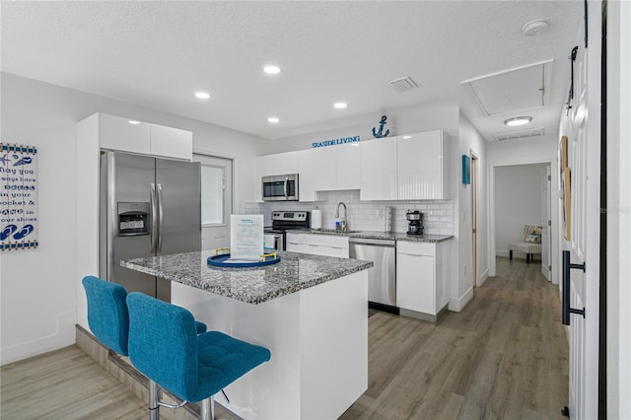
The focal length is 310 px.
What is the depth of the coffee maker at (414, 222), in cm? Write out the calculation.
Endpoints: (414, 210), (414, 234)
Real size ~ 31.4 cm
Size in pixels = 234 - 210 = 24 px
Depth = focal length * real size / size in pixels = 310 * 31.4 / 24 = 405.6 cm
